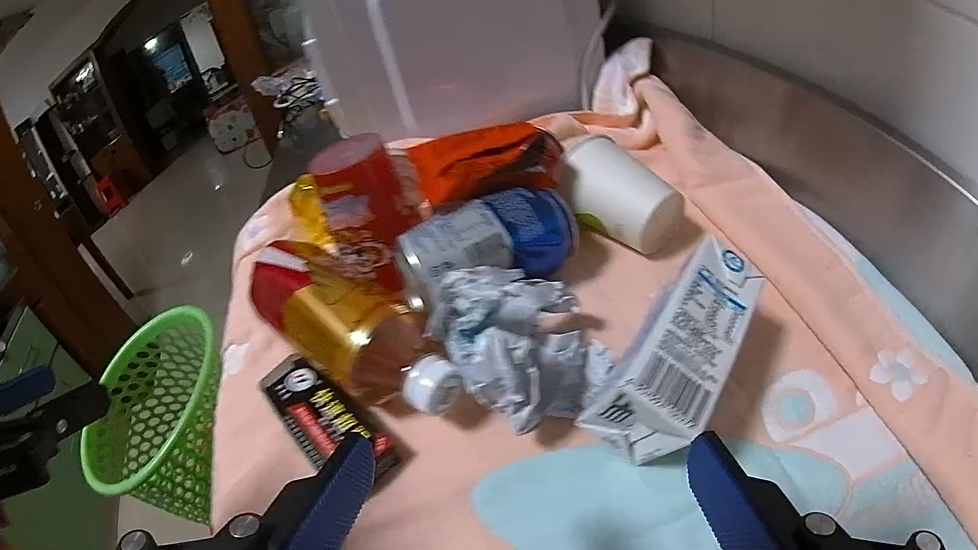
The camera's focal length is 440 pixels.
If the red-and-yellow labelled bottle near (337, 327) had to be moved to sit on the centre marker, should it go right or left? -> right
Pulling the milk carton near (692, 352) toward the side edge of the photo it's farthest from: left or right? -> left
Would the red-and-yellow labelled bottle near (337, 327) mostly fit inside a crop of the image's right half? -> no
